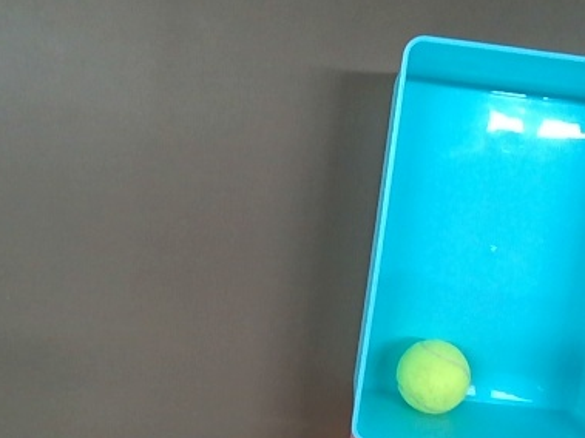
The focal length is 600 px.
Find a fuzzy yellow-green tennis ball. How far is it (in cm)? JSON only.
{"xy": [434, 370], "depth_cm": 53.3}
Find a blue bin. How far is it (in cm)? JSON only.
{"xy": [541, 181], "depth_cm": 55.2}
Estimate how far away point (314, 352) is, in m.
0.573
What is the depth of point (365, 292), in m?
0.565
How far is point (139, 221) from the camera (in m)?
0.554
